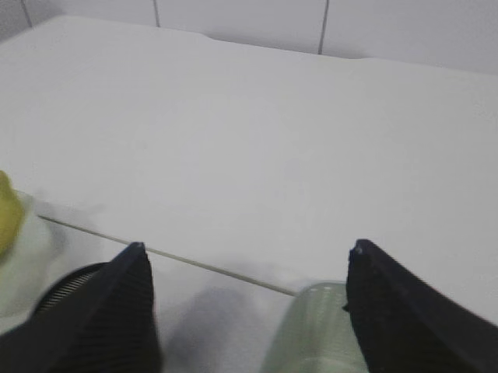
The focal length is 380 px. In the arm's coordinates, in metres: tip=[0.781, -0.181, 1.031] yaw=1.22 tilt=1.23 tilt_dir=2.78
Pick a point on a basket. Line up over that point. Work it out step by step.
Basket: at (311, 329)
Spot straight below the gripper: below the image
Gap right in the image ≈ 0.070 m
Gap up in the image ≈ 0.076 m
Image right, in the arm's axes = (cos(yaw), sin(yaw)) = (cos(1.22), sin(1.22)) = (0.344, 0.939)
Image up, in the arm's axes = (-sin(yaw), cos(yaw)) = (-0.939, 0.344)
Move = gap right * image right + gap up * image up = 0.070 * (0.344, 0.939) + 0.076 * (-0.939, 0.344) = (-0.047, 0.092) m
Target = tip + move = (0.781, -0.181) + (-0.047, 0.092) = (0.734, -0.089) m
Distance to move = sqrt((-0.047)^2 + 0.092^2) = 0.103 m
Lined up to begin with (within 0.02 m)? 0.103 >= 0.02, so no
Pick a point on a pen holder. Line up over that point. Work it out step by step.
Pen holder: at (69, 283)
Spot straight below the gripper: below the image
Gap right in the image ≈ -0.125 m
Gap up in the image ≈ 0.084 m
Image right, in the arm's axes = (cos(yaw), sin(yaw)) = (cos(1.22), sin(1.22)) = (0.344, 0.939)
Image up, in the arm's axes = (-sin(yaw), cos(yaw)) = (-0.939, 0.344)
Move = gap right * image right + gap up * image up = -0.125 * (0.344, 0.939) + 0.084 * (-0.939, 0.344) = (-0.122, -0.088) m
Target = tip + move = (0.781, -0.181) + (-0.122, -0.088) = (0.659, -0.269) m
Distance to move = sqrt((-0.122)^2 + (-0.088)^2) = 0.150 m
Lined up to begin with (within 0.02 m)? 0.150 >= 0.02, so no
